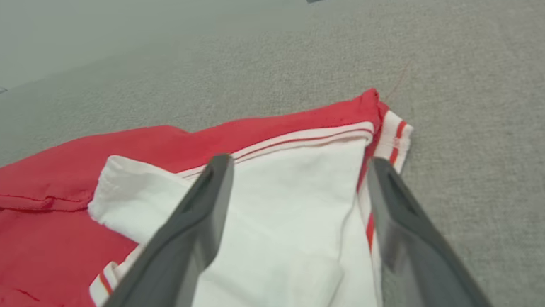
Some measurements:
sensor-to-spot at (x=535, y=58) distance: 18.5 cm.
the spot at (x=502, y=266) ↔ the spot at (x=83, y=196) distance: 25.1 cm.
nearer item, the spot at (x=502, y=266) vs the spot at (x=174, y=238): The spot at (x=174, y=238).
straight-line distance the spot at (x=440, y=108) to the spot at (x=174, y=238): 16.5 cm.
